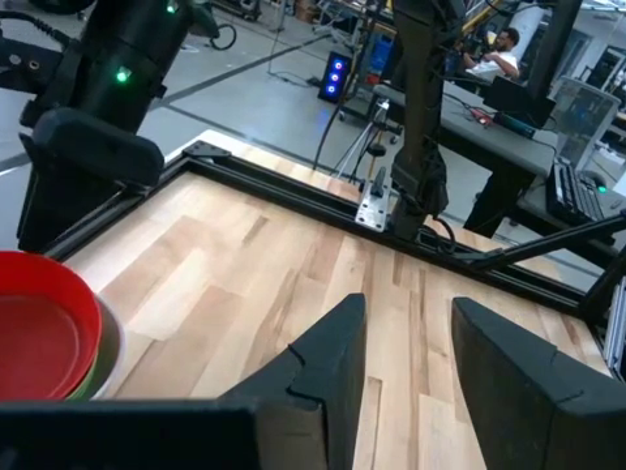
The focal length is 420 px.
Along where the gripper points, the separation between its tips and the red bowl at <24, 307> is 17.9 cm.
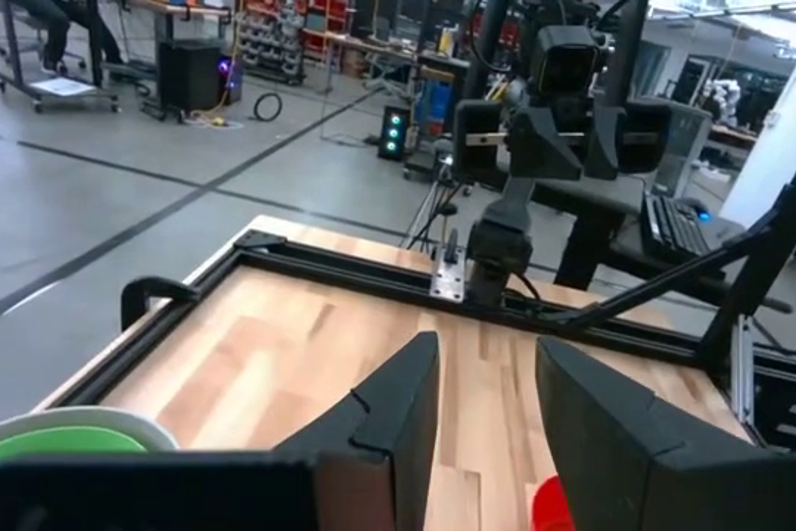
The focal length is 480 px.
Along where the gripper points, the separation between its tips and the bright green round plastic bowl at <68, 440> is 16.7 cm.
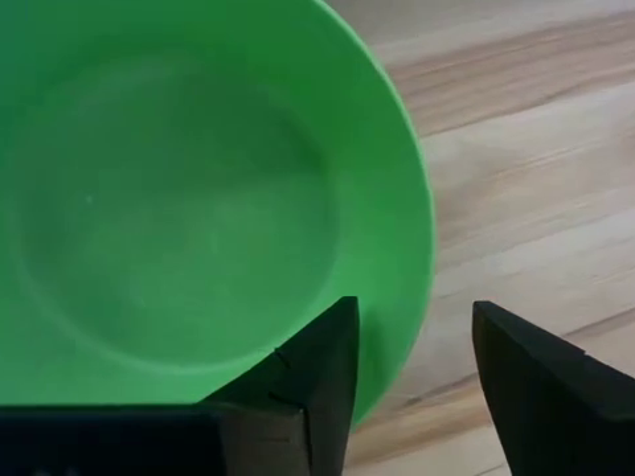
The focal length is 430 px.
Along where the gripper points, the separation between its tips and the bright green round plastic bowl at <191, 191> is 2.8 cm.
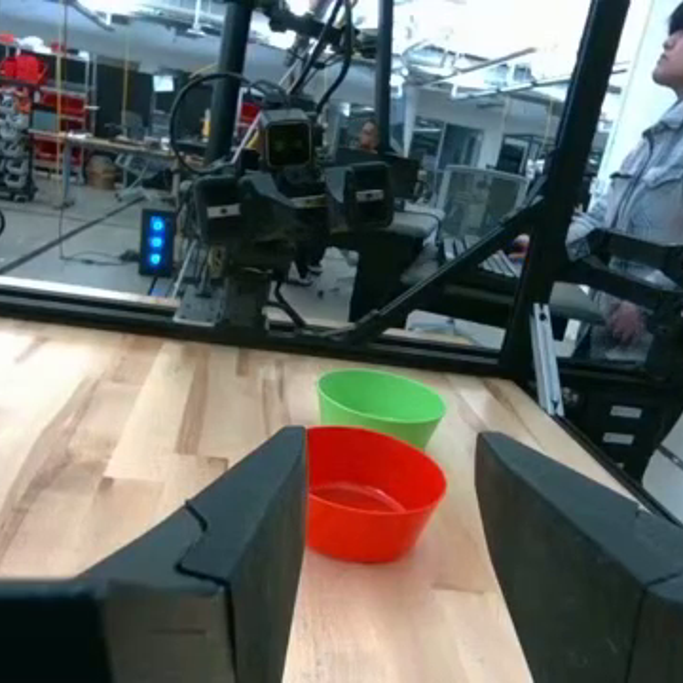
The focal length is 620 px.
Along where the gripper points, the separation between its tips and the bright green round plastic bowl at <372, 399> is 38.5 cm.
